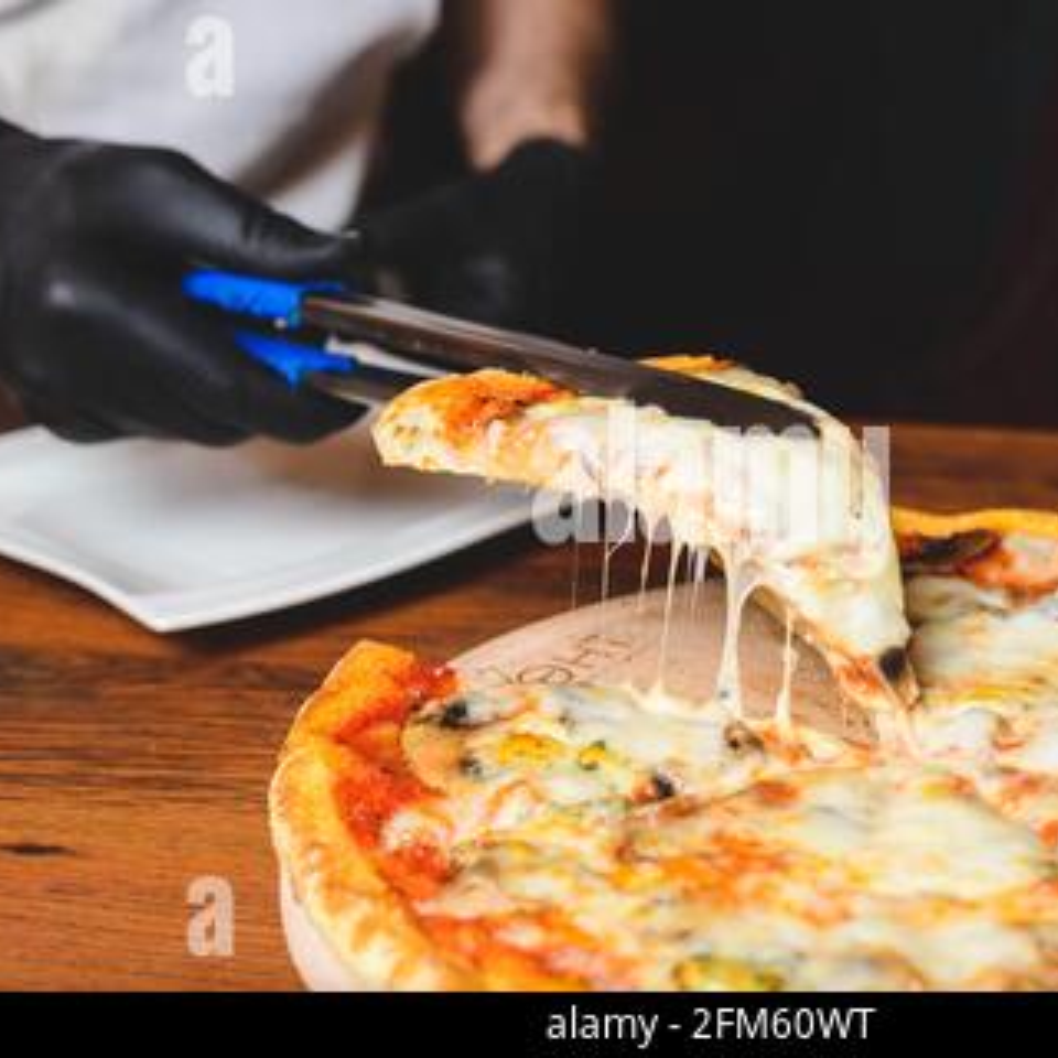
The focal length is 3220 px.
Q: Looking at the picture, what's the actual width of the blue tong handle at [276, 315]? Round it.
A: 3 cm
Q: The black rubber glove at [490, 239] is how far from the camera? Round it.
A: 112 cm
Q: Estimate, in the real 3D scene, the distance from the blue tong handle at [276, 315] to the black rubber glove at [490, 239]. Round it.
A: 13 cm
